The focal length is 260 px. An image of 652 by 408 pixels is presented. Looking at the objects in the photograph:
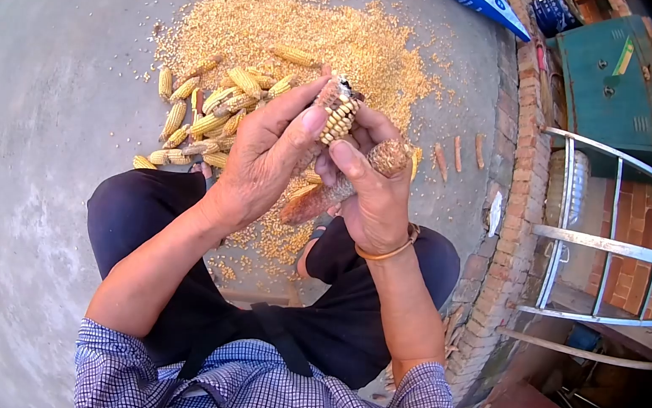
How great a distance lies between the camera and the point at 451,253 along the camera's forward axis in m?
0.357

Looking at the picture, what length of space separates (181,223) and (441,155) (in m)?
0.873

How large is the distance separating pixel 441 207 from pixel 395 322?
704 millimetres

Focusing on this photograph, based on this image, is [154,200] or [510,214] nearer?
[154,200]

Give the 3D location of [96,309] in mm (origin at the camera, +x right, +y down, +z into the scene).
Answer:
(-242, 115, 180)

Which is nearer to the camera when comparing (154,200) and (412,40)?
(154,200)

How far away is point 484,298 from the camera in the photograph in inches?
39.09

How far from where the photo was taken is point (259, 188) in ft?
0.588

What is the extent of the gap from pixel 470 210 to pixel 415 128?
0.413 meters

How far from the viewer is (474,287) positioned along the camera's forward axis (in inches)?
40.19

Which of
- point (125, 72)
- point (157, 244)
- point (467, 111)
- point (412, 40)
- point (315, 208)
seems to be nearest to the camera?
point (157, 244)

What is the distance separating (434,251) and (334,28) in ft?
2.413

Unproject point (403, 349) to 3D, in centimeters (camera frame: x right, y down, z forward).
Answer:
(11.2, 19.9, 31.1)

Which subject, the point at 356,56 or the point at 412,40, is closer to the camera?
the point at 356,56

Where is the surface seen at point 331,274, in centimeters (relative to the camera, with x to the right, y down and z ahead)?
(1.4, 14.9, 54.4)

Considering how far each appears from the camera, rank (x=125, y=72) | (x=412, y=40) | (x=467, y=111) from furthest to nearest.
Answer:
(x=467, y=111), (x=412, y=40), (x=125, y=72)

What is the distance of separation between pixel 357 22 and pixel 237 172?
809mm

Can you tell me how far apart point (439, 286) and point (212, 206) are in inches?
13.42

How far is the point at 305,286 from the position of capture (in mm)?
808

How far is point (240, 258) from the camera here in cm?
73.1

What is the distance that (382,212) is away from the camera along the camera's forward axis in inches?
8.20

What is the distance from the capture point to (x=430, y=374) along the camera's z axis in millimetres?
275

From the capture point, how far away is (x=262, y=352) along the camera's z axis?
1.087 feet
